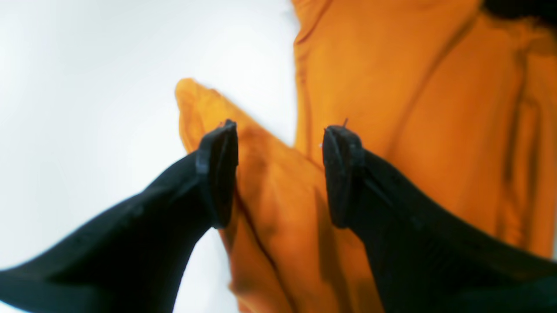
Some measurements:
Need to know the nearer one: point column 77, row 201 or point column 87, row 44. point column 77, row 201
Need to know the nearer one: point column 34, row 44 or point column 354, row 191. point column 354, row 191
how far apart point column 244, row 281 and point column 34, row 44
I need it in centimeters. 24.5 cm
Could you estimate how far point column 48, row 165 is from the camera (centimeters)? 16.1 cm
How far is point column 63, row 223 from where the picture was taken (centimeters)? 15.2 cm
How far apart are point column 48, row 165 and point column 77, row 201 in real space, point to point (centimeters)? 3.4 cm
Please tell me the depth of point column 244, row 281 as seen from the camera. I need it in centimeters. 15.2 cm
